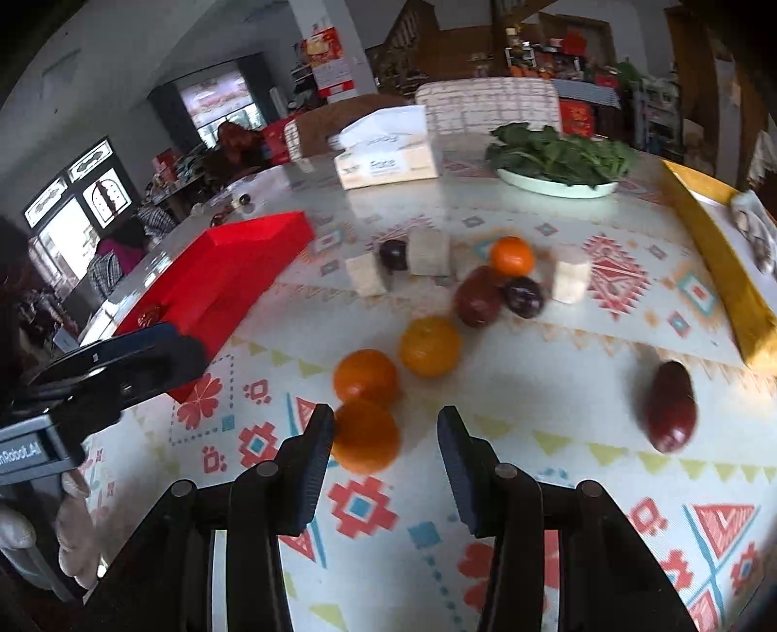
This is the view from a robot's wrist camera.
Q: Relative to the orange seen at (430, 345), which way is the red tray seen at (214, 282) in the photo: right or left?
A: Left
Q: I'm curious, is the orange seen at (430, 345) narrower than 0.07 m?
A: Yes
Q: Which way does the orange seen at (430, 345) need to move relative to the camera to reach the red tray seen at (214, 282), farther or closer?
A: Farther
